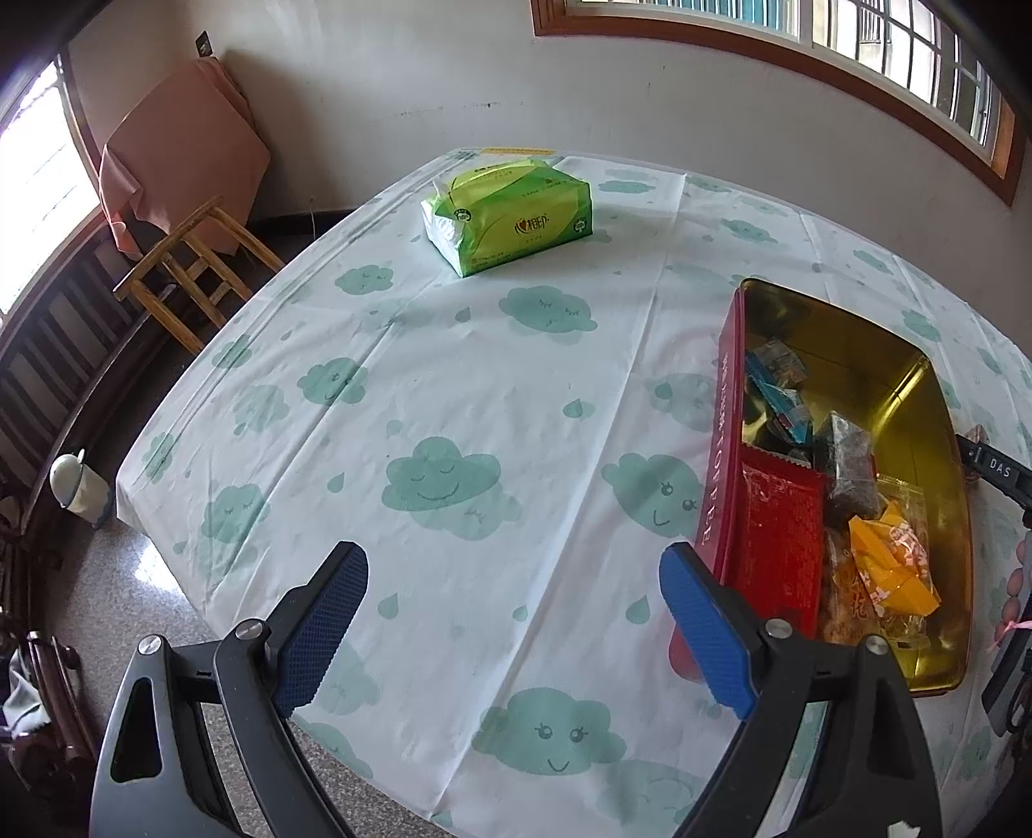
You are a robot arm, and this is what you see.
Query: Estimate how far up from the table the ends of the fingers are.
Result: The drop is 63 millimetres.
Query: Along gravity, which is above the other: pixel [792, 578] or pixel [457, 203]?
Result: It's pixel [457, 203].
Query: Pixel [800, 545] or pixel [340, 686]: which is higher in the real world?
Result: Pixel [800, 545] is higher.
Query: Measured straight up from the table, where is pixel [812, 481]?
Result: It's 30 millimetres up.
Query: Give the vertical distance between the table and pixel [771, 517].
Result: It's 34 millimetres up.
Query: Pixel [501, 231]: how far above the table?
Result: Its height is 33 millimetres.
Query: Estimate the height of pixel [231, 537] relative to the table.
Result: Its height is 0 millimetres.
